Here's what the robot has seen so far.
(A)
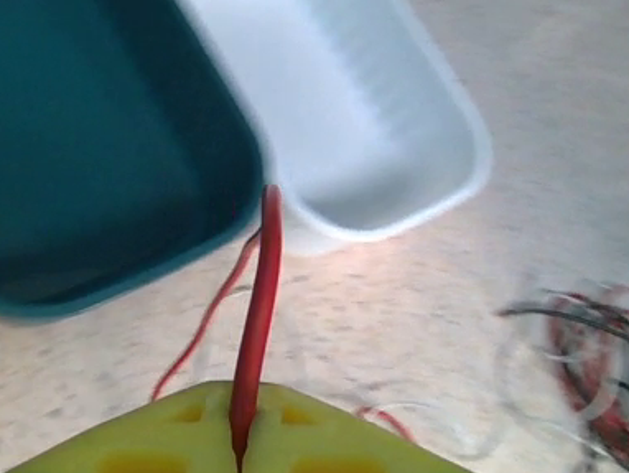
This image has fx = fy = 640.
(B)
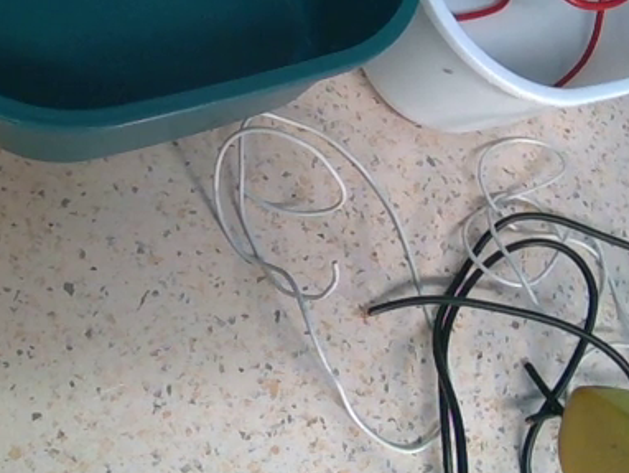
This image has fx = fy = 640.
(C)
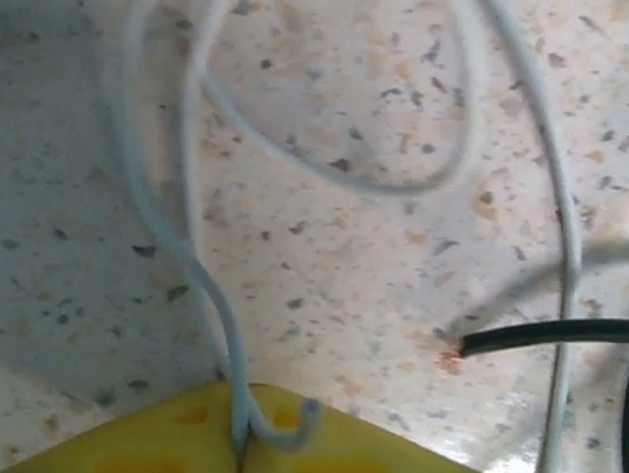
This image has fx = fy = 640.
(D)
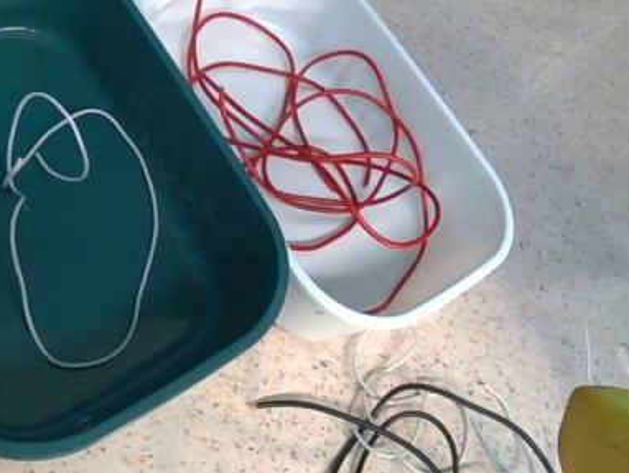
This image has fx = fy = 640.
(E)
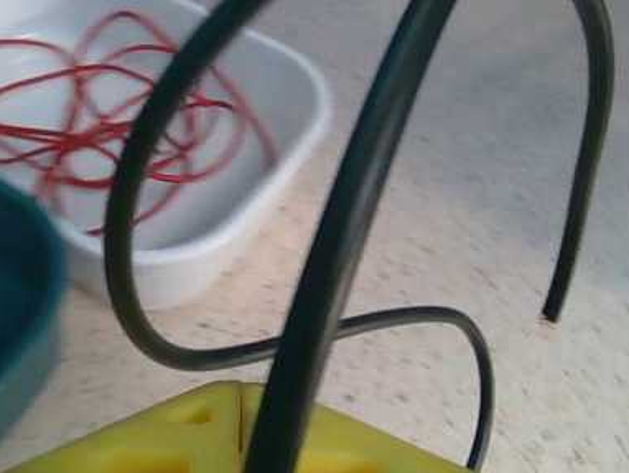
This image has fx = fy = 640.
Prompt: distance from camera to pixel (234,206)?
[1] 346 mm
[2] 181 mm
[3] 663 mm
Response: [1] 346 mm

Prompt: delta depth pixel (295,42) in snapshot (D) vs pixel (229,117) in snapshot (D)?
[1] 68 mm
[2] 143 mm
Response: [1] 68 mm

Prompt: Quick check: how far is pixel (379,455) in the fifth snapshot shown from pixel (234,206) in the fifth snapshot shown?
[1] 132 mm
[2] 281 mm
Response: [2] 281 mm

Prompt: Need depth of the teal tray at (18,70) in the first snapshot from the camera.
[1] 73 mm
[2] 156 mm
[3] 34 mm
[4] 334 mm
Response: [4] 334 mm

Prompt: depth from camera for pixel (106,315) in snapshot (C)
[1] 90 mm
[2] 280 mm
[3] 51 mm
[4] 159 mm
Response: [1] 90 mm

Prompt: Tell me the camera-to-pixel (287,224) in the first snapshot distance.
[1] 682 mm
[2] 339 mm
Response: [2] 339 mm

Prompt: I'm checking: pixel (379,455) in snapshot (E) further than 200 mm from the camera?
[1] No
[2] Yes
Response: [1] No

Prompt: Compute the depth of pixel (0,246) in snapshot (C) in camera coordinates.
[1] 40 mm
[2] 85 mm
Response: [2] 85 mm

